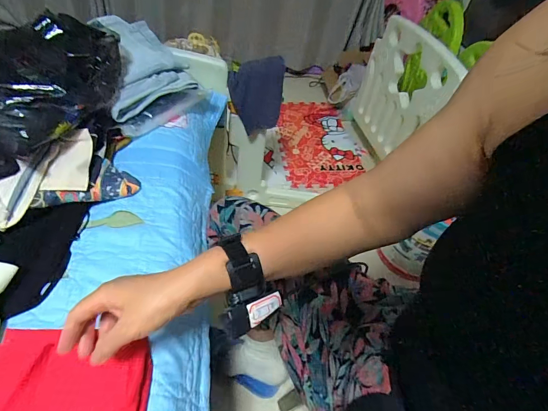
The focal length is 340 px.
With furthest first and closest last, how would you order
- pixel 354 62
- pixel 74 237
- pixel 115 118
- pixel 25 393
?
pixel 354 62 > pixel 115 118 > pixel 74 237 > pixel 25 393

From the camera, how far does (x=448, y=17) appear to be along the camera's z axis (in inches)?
54.32

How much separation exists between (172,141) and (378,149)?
101.4 centimetres

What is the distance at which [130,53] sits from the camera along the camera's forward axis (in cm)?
71.0

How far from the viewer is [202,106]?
0.842 metres

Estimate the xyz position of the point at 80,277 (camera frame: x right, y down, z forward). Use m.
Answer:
(-0.278, 0.102, 0.476)

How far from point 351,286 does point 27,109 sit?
0.546m

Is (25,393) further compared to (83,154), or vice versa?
(83,154)

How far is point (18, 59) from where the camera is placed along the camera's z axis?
493 mm

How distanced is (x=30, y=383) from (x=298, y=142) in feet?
4.483

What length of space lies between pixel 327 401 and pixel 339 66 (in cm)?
177.6

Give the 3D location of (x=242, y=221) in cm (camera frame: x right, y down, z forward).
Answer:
(-5.5, 2.5, 57.6)

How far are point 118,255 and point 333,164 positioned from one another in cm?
113.1

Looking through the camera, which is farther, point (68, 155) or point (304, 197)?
point (304, 197)

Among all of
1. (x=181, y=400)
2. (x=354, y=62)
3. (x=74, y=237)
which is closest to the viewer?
(x=181, y=400)

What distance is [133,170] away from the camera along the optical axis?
1.974 ft

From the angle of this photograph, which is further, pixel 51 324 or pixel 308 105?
pixel 308 105

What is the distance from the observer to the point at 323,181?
4.646ft

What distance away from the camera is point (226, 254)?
352 mm

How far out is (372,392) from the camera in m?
0.353

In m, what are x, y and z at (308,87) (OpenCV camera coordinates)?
(0.197, -0.696, 1.940)

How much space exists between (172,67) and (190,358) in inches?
23.93

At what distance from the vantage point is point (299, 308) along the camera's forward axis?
0.513 meters
